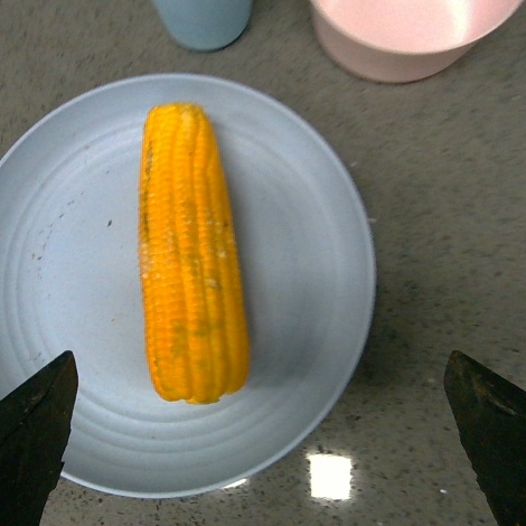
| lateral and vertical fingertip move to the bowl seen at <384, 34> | Right: 3.7 inches, up: 2.2 inches |
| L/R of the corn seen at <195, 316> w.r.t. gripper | Left |
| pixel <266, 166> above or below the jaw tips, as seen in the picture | Above |
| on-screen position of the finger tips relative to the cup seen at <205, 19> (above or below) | Below |
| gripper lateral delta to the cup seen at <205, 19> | Left: 0.6 inches |
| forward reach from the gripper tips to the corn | 3.3 inches |
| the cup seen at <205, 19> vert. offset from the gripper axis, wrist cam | Up: 2.5 inches |
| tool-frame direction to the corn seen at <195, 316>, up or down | Down |
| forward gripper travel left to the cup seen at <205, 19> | 8.5 inches |
